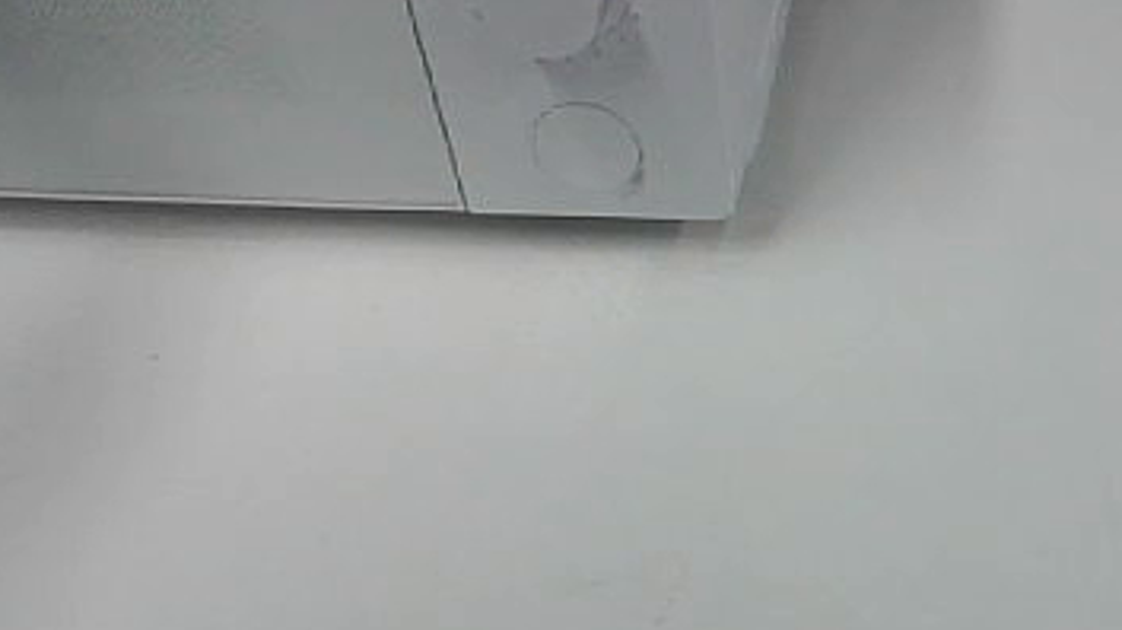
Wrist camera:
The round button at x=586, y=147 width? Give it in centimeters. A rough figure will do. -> 3 cm
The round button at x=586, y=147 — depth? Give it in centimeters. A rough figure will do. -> 50 cm
